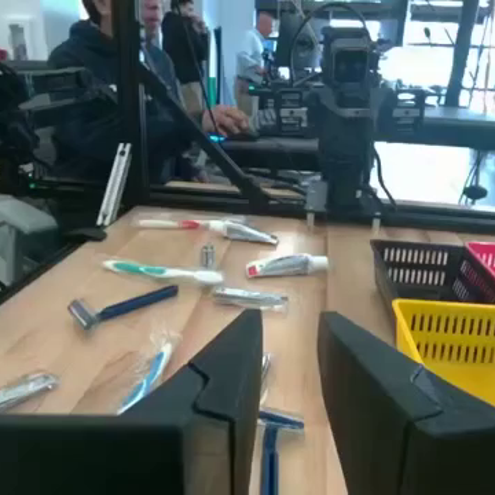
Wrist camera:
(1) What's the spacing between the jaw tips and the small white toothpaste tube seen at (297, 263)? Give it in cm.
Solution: 43.8 cm
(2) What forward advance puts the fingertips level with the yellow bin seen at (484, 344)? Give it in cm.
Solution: 22.8 cm
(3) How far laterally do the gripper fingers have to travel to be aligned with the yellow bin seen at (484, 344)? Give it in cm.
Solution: right: 18.2 cm
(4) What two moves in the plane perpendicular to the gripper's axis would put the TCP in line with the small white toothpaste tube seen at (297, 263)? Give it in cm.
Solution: right: 3.9 cm, down: 15.1 cm
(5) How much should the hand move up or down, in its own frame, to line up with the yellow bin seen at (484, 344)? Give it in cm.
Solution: down: 15.1 cm
